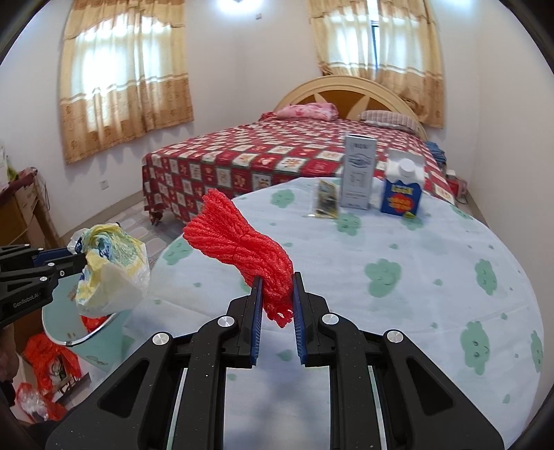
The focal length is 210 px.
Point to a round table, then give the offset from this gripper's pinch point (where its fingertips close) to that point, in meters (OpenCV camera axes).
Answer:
[433, 294], offset (0.185, 0.043, 0.061)

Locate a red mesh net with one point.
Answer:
[242, 249]

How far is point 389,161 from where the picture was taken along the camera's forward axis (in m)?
0.320

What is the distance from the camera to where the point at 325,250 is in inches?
10.89

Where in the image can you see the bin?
(66, 332)

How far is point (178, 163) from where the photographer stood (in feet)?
3.186

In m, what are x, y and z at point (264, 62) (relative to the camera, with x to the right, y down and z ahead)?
(-0.141, -2.283, 2.317)

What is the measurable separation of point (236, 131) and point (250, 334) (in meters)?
1.650

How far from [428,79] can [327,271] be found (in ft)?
8.237

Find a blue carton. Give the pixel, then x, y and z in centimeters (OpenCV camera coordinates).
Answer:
(402, 192), at (22.1, -6.0, 32.0)

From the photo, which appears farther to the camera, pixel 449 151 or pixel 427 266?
pixel 449 151

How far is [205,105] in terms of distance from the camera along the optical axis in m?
2.295

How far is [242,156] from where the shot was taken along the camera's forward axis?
76.2 cm

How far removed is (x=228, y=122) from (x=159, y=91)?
1.152m

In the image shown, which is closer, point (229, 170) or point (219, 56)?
point (229, 170)

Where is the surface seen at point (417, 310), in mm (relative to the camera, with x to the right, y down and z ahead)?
(153, 89, 179)

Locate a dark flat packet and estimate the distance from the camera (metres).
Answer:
(325, 203), 0.358 metres

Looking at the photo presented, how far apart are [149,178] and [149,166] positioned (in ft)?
0.341

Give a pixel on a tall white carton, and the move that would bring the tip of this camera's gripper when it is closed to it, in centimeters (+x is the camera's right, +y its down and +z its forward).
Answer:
(358, 177), offset (14.5, -12.3, 21.2)

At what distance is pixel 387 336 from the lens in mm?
61

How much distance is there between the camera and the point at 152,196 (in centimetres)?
132.8

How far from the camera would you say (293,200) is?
38.8 centimetres

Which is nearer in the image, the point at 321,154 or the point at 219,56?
the point at 321,154
